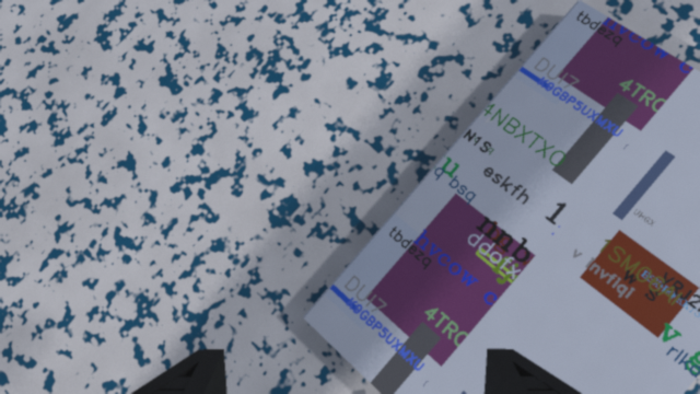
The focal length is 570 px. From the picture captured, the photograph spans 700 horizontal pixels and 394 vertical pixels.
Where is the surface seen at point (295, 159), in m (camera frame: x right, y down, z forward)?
(-0.027, -0.019, 0.290)

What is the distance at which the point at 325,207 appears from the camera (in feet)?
0.922

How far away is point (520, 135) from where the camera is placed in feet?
0.837

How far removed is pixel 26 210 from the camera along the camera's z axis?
315mm

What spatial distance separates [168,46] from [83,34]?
0.058 meters

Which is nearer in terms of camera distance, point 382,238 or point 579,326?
point 579,326

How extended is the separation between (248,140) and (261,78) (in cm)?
3.5

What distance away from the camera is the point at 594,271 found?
0.235 m

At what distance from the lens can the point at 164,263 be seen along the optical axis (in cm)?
29.1

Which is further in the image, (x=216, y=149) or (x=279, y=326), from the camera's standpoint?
(x=216, y=149)

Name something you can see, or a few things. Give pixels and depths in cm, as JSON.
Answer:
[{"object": "book", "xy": [544, 232], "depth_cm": 24.3}]

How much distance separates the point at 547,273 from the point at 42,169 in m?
0.271

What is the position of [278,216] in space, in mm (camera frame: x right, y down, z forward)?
(-36, 10, 285)

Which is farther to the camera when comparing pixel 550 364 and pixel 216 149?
pixel 216 149

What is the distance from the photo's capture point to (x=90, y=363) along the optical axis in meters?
0.286

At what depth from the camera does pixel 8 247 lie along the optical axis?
31.2cm

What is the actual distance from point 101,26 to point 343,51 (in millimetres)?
149

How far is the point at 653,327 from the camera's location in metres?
0.226
